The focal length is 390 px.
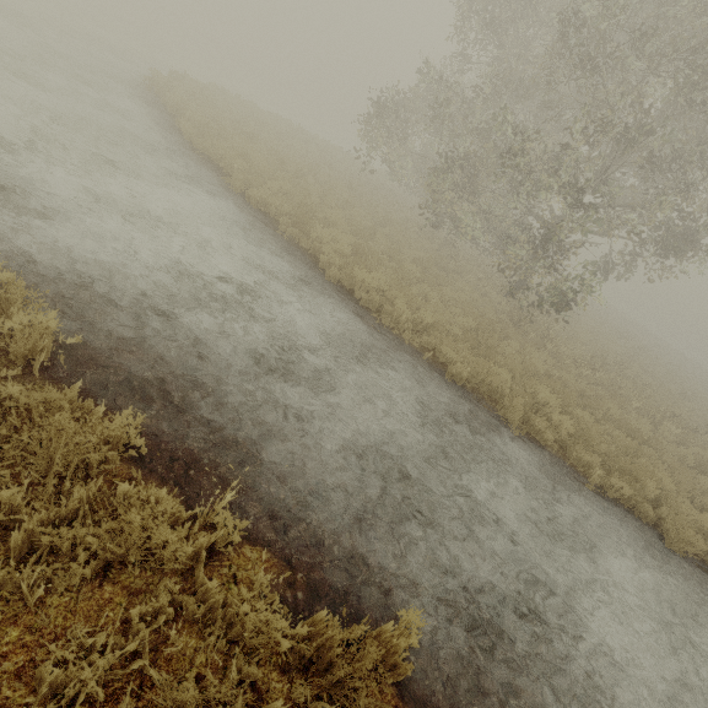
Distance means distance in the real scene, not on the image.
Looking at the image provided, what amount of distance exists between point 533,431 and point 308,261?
21.5ft

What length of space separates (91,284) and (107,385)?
6.64ft

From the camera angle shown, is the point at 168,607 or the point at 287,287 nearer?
the point at 168,607

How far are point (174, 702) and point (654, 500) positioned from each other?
1025cm

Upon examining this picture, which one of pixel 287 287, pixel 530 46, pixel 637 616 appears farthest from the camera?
pixel 530 46

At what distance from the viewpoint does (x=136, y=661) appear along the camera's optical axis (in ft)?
8.12

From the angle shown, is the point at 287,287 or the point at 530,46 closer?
the point at 287,287

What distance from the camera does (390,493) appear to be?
5.12 m

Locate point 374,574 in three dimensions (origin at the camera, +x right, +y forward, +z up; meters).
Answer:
(0.22, 4.05, -2.29)

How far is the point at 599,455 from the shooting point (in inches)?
358

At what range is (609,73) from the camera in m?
11.7

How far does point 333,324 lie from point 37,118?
8332 millimetres

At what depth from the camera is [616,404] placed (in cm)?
1164

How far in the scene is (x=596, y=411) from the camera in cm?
1082

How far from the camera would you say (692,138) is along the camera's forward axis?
11634mm

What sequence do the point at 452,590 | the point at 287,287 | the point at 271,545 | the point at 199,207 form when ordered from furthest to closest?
the point at 199,207
the point at 287,287
the point at 452,590
the point at 271,545

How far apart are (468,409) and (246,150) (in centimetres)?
1167

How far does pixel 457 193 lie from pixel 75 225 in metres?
12.8

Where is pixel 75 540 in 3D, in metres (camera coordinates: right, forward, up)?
(-1.93, 2.69, -1.29)

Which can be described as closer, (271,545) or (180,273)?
(271,545)

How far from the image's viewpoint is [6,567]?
2445mm

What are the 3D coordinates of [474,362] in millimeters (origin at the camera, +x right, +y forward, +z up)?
(2790, 9147, -199)
